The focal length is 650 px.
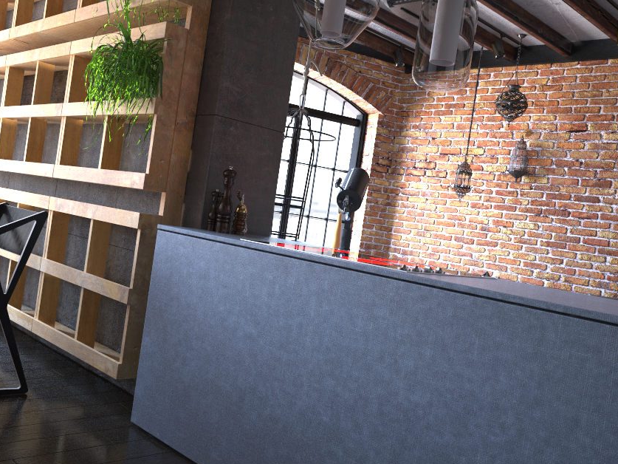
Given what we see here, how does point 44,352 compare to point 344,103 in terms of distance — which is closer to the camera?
point 44,352

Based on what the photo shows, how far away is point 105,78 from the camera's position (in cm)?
290

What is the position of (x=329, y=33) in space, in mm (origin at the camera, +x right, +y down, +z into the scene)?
(82, -785, 2587)

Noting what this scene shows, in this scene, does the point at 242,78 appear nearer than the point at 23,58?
Yes

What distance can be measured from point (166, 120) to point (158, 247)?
0.58 meters

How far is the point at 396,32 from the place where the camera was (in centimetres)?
550

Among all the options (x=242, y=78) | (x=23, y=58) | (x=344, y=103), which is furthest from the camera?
(x=344, y=103)

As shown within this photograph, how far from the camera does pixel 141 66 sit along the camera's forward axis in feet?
9.35

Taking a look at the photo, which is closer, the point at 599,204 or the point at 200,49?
the point at 200,49

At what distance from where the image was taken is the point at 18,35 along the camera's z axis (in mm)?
4035

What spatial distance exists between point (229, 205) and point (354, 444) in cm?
122

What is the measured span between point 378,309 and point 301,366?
355 mm

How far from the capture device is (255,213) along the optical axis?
10.0 feet

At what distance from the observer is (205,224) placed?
9.43 ft

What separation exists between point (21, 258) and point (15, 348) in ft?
1.30

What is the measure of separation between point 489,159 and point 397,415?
14.9 ft

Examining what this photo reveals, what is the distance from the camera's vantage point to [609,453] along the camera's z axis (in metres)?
1.38

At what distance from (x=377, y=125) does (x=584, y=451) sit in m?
5.46

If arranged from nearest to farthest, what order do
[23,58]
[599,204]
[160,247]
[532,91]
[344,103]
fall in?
[160,247] < [23,58] < [599,204] < [532,91] < [344,103]

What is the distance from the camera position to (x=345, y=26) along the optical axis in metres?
2.58

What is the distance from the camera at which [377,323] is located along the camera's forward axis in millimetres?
1850

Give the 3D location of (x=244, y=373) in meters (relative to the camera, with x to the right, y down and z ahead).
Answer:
(-0.22, 0.48, 2.24)

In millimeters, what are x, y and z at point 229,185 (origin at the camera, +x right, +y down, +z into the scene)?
(-331, -196, 2743)
